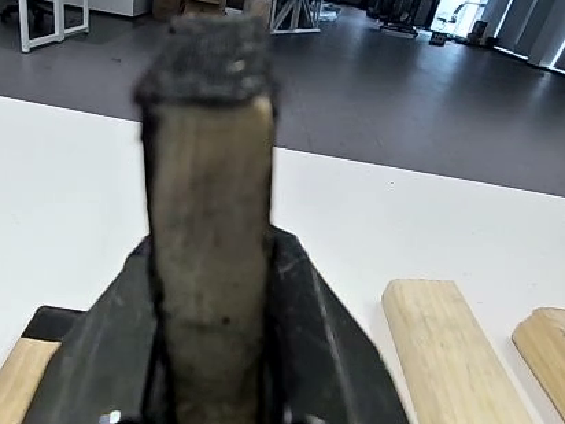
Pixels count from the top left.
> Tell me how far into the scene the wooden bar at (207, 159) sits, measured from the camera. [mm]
About 48 mm.
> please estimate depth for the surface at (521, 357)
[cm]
The depth is 20.2 cm.
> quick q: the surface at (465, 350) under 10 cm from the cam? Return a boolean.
false
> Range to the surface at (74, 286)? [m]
0.170 m.
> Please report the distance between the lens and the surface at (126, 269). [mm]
It's roughly 67 mm from the lens.
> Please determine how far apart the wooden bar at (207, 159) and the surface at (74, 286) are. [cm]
~15.1 cm
